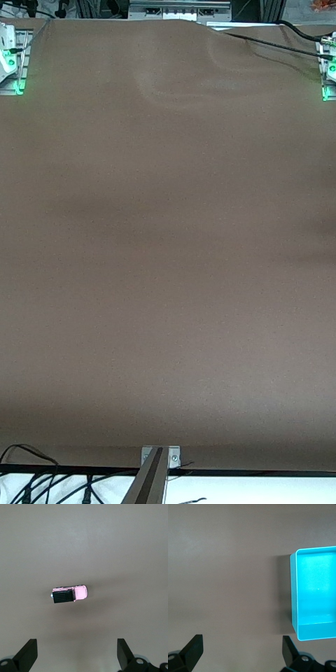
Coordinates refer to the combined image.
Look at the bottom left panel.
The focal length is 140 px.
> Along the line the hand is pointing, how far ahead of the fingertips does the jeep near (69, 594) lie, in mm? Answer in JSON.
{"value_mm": 319}
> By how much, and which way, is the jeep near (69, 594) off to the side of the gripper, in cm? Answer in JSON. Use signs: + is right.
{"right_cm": -4.9}
